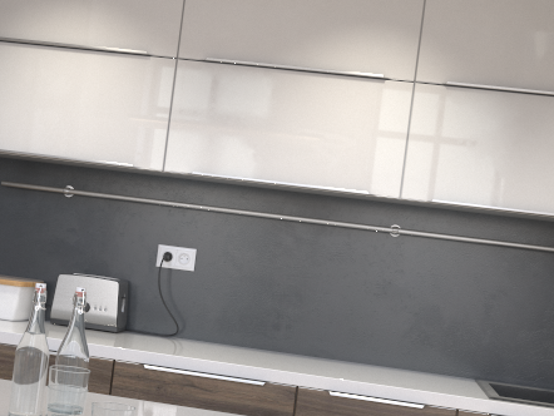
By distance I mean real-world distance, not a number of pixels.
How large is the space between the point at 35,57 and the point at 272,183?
965 millimetres

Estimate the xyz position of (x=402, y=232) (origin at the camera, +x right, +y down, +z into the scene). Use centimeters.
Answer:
(45, 9, 406)

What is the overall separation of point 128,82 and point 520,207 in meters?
1.41

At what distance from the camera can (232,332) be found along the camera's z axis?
13.6 feet

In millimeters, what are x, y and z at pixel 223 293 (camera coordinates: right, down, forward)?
(-201, 322, 4159)

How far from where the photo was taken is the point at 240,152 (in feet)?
12.6

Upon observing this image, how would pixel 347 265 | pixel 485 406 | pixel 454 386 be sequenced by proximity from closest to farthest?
pixel 485 406, pixel 454 386, pixel 347 265

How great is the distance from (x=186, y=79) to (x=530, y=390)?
1614 mm

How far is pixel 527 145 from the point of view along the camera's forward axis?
377 cm

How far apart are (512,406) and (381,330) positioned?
74 centimetres

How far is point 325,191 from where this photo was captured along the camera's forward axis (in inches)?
152

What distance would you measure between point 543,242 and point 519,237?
3.3 inches

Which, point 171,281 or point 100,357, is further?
point 171,281

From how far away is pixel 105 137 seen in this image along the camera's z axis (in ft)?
12.8

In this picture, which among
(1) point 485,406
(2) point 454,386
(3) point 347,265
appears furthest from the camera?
(3) point 347,265

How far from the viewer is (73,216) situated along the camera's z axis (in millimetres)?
4221

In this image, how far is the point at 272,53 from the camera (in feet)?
12.7

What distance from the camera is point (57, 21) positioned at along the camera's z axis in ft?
12.9

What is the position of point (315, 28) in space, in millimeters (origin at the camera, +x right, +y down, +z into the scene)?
(129, -616, 3851)

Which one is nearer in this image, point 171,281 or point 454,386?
point 454,386

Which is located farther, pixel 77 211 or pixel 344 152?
pixel 77 211

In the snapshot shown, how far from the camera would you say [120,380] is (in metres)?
3.57

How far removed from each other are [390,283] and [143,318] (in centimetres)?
93
